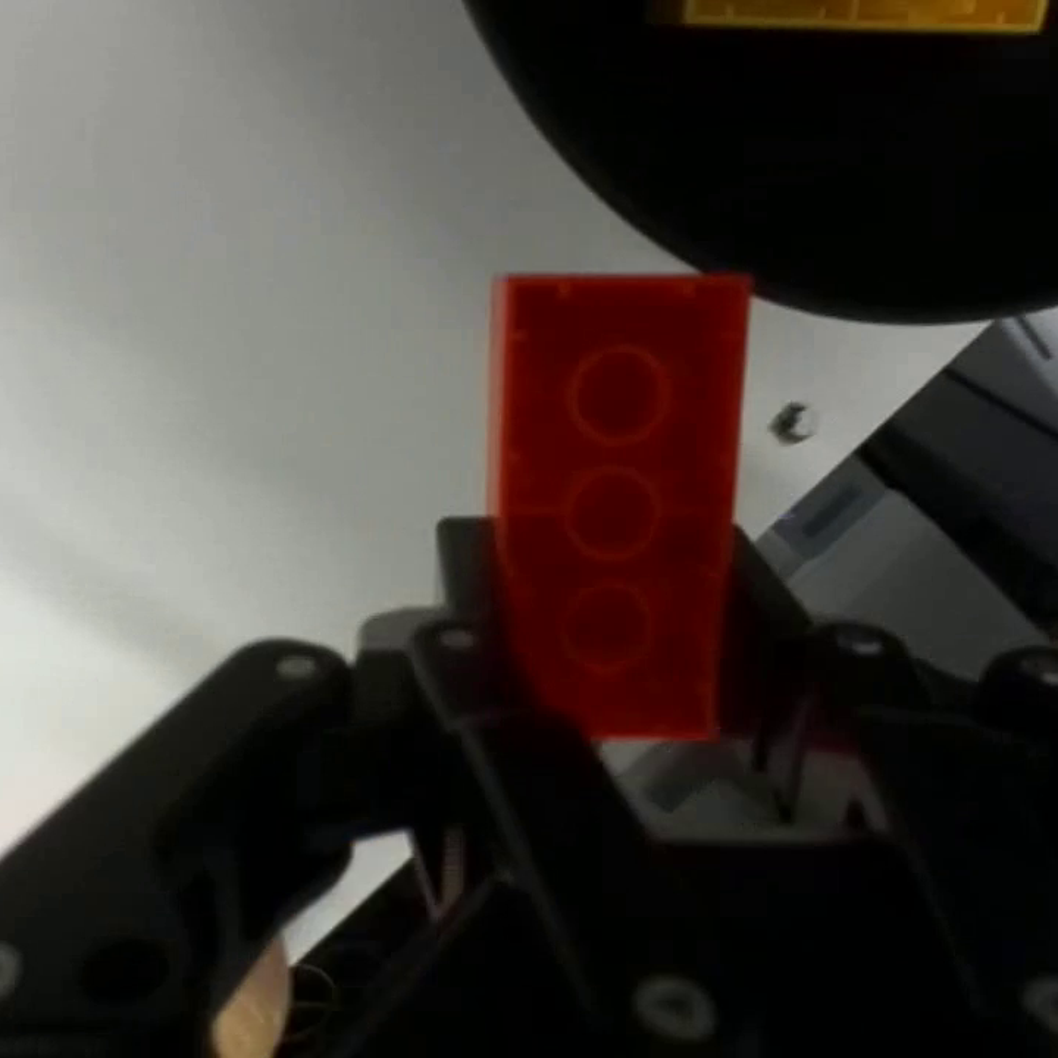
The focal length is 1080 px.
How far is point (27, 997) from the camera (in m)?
0.076
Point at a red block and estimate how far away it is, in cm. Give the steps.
Position in the image: (616, 343)
Opposite edges: (613, 737), (623, 277)
Size in the image = √((623 − 613)² + (737 − 277)²) = 460 px
Real size ≈ 6.1 cm
Distance = focal length × real size ÷ size in the image = 1080 × 6.1 ÷ 460 = 14.3 cm
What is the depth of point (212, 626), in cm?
24.9
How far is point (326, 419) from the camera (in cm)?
22.8
